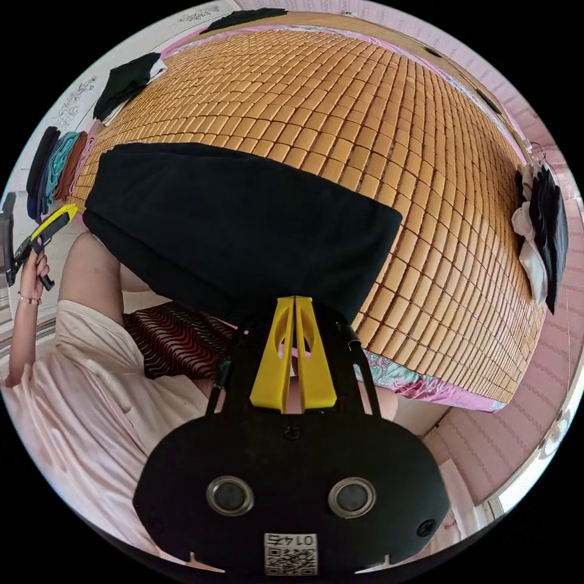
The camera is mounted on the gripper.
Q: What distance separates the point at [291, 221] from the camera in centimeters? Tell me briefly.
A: Along the camera's viewing axis, the point at [291, 221] is 16.3 centimeters out.
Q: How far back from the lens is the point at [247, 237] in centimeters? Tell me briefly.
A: Seen from the camera, the point at [247, 237] lies at a depth of 16.7 centimeters.
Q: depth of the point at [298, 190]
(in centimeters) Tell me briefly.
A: The z-distance from the camera to the point at [298, 190] is 15.8 centimeters.
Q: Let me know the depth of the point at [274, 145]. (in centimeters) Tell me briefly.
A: From where the picture was taken, the point at [274, 145] is about 17.2 centimeters away.
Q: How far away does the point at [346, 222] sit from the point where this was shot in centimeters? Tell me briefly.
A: From the viewpoint of this photo, the point at [346, 222] is 15.8 centimeters away.
